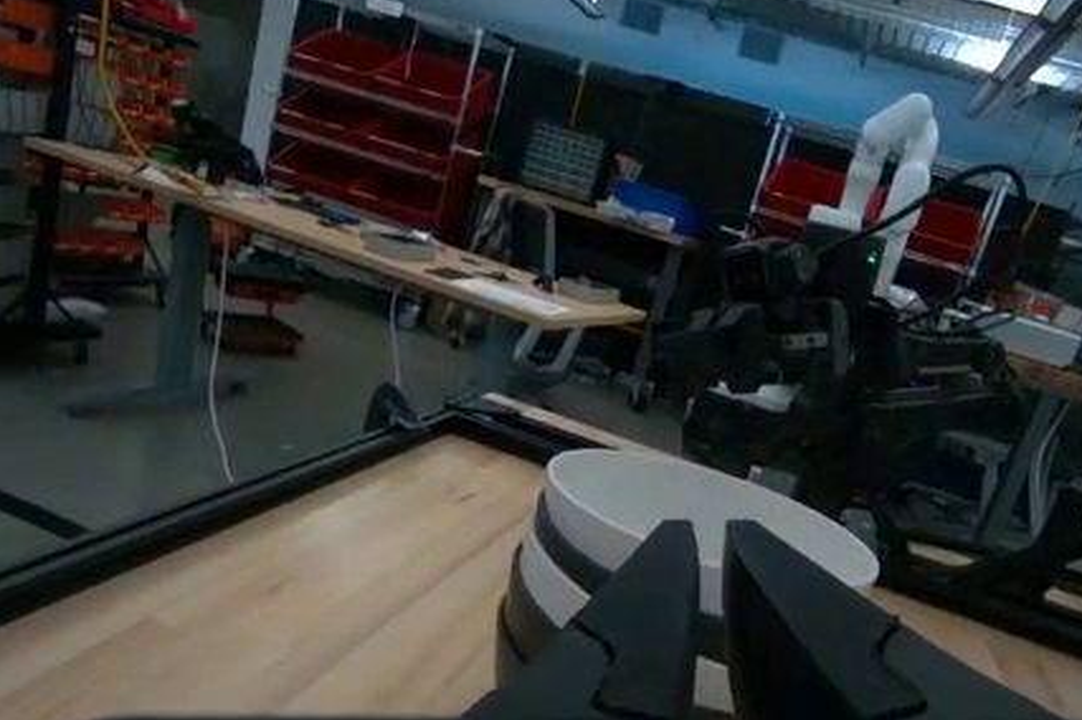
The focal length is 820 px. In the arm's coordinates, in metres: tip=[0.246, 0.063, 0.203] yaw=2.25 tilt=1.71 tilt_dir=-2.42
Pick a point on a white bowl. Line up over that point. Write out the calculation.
White bowl: pixel (619, 490)
Spot straight below the gripper: below the image
Error right in the image ~ -0.004 m
Error up in the image ~ 0.264 m
Image right, in the arm's axes = (cos(yaw), sin(yaw)) = (cos(2.25), sin(2.25)) = (-0.628, 0.778)
Image up, in the arm's axes = (-sin(yaw), cos(yaw)) = (-0.778, -0.628)
Move = error right * image right + error up * image up = -0.004 * (-0.628, 0.778) + 0.264 * (-0.778, -0.628) = (-0.203, -0.169) m
Target = tip + move = (0.246, 0.063) + (-0.203, -0.169) = (0.043, -0.106) m
Distance to move = sqrt((-0.203)**2 + (-0.169)**2) = 0.264 m
Lined up before the move (within 0.02 m)? 0.264 >= 0.02, so no
